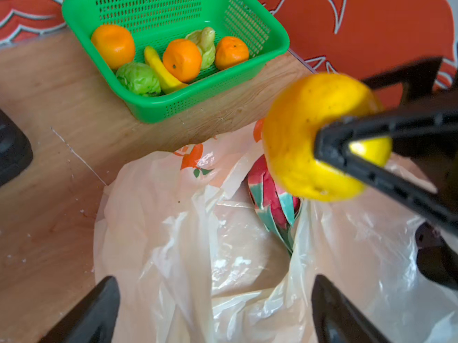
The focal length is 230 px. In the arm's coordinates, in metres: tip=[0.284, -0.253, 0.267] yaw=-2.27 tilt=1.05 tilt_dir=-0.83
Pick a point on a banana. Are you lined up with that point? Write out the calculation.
Banana: at (159, 70)
Spot straight below the gripper: (167, 306)
Gap right in the picture ≈ -0.051 m
Gap up in the picture ≈ 0.350 m
Picture right, in the arm's axes = (cos(yaw), sin(yaw)) = (cos(-2.27), sin(-2.27)) = (-0.644, -0.765)
Picture up, in the arm's axes = (-sin(yaw), cos(yaw)) = (0.765, -0.644)
Move = gap right × picture right + gap up × picture up = -0.051 × (-0.644, -0.765) + 0.350 × (0.765, -0.644) = (0.301, -0.186) m
New position = tip + move = (0.284, -0.253) + (0.301, -0.186) = (0.585, -0.439) m
Length of the move = √(0.301² + (-0.186)²) = 0.354 m
Lined up (within 0.02 m)? 0.354 ≥ 0.02, so no
